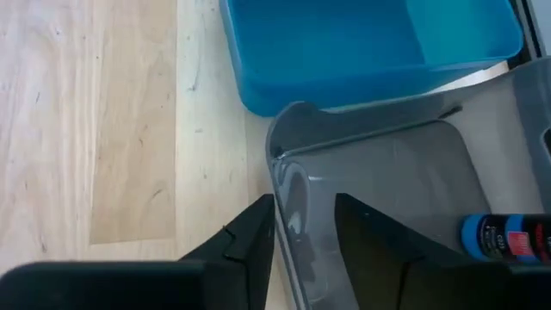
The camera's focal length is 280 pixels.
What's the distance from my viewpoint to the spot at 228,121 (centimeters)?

19.5 cm

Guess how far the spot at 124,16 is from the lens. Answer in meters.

0.195 m

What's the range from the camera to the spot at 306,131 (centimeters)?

17.6 cm

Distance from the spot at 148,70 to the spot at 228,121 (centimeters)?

6.5 cm

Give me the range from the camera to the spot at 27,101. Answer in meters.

0.170 m

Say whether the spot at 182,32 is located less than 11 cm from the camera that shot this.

no

